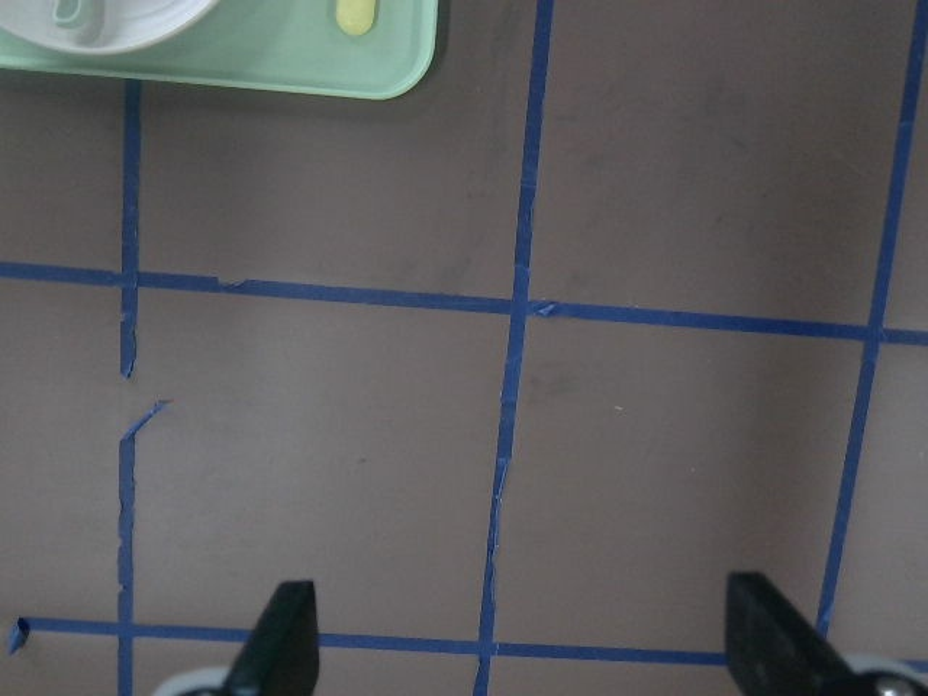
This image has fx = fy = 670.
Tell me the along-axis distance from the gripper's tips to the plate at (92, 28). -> Approx. 0.256 m.
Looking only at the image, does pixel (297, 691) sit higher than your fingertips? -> No.
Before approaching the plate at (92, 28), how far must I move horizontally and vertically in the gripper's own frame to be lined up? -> It's 0.235 m to the left and 0.222 m up in the gripper's frame.
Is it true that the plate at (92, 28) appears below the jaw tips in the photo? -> No.
